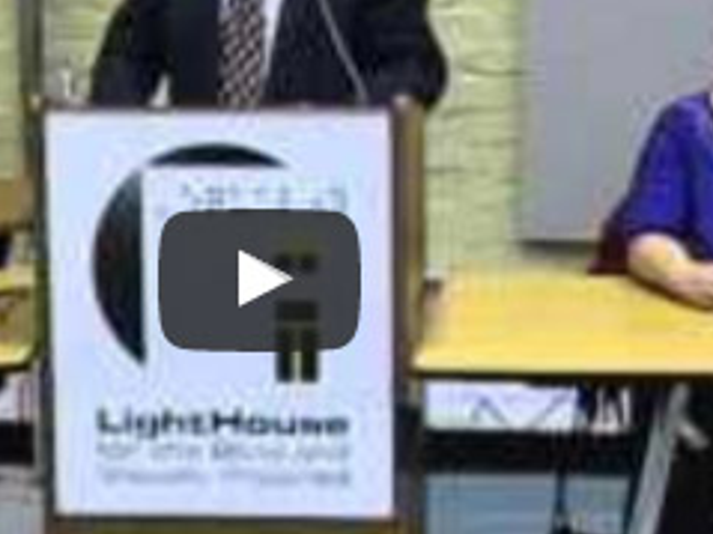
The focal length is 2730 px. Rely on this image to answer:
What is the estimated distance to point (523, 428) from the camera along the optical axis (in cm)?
565

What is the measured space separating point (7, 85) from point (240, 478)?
5.79 feet

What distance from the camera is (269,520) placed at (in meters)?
3.96

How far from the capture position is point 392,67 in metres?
4.33

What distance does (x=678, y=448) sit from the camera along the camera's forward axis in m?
4.10

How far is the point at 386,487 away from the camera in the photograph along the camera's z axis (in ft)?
12.9

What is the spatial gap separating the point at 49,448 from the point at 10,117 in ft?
5.34

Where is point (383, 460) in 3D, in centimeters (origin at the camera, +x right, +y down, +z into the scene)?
(4, 28, 391)

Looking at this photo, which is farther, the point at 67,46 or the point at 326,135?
the point at 67,46

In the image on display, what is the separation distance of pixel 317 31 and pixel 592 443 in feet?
4.37

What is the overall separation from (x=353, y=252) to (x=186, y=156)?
0.27 metres

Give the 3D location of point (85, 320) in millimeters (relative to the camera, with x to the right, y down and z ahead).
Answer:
(-389, 77, 3900)

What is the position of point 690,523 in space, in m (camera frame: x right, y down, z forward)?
(0.54, 0.41, 4.40)

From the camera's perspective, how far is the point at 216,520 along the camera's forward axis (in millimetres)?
3960

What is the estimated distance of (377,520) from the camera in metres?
3.94

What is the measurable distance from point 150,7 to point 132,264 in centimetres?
67

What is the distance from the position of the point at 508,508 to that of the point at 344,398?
160 centimetres

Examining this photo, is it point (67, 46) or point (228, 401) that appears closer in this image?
point (228, 401)

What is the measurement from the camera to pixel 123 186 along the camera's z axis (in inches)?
151

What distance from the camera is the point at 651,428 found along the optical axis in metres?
3.99

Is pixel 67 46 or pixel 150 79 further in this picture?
pixel 67 46
